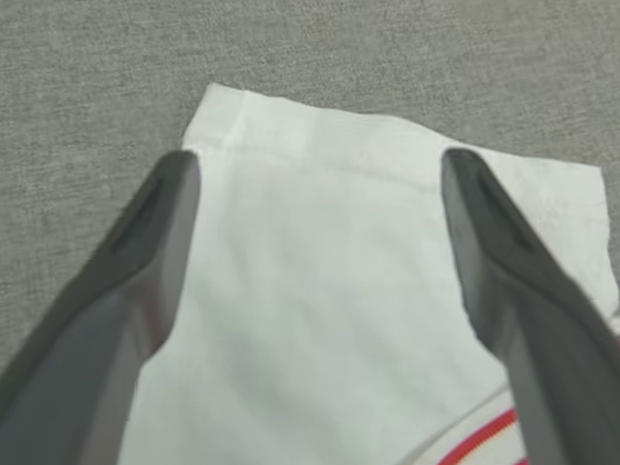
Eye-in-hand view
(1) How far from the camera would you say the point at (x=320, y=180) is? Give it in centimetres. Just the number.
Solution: 17.5
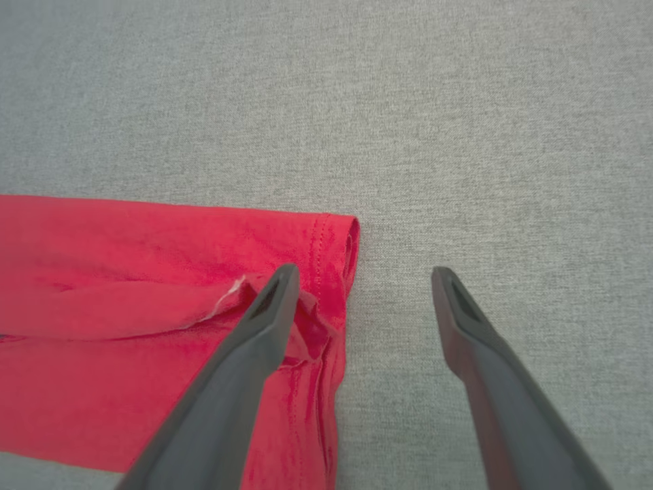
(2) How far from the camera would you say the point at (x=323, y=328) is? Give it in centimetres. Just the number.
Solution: 14.8
